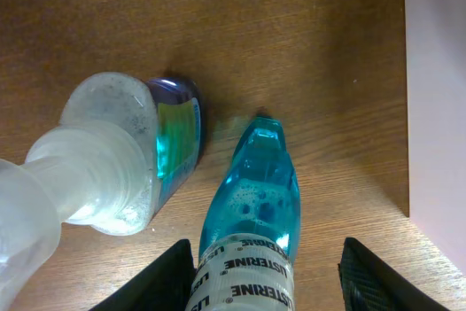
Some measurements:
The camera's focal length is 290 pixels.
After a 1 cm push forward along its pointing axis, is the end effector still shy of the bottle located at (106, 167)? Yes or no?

yes

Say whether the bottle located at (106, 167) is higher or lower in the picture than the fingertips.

higher

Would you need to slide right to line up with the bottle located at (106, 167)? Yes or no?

no

